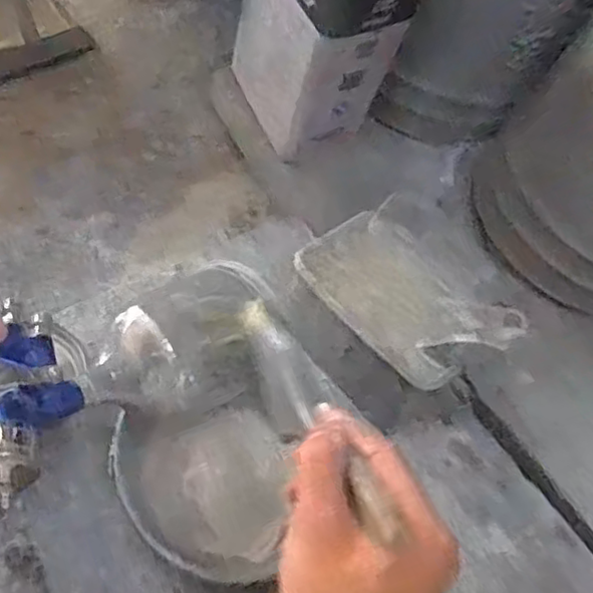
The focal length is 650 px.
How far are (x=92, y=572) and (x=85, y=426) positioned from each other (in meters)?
0.114

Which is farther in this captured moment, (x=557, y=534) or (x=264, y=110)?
(x=264, y=110)

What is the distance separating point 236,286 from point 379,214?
0.668 feet

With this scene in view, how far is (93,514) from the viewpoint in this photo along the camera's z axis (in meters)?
0.530

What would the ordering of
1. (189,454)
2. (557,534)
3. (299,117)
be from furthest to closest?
(299,117), (557,534), (189,454)

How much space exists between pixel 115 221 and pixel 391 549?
1.869ft

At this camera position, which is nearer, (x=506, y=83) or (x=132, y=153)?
(x=506, y=83)

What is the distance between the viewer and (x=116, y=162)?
821mm

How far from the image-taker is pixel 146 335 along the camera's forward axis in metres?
0.415

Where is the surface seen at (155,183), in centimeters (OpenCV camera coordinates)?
(-18.5, -14.8, 82.0)

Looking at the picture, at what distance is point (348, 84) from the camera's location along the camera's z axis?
0.670 m

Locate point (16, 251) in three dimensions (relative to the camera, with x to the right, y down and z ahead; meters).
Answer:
(-0.323, -0.052, 0.706)

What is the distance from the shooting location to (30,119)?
81.1 centimetres

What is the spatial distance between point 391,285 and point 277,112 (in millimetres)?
242

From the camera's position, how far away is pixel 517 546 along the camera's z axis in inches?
23.51

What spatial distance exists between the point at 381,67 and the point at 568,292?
0.289 metres

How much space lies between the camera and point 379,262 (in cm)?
59.1

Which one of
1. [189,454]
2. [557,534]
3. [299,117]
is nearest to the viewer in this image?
[189,454]

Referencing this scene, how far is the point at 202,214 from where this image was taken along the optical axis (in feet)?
2.621

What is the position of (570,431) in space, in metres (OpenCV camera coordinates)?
(0.239, 0.119, 0.663)

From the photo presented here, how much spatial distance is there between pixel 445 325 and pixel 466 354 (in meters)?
0.034

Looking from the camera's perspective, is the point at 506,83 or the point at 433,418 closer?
the point at 433,418

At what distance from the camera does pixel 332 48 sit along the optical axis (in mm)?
609
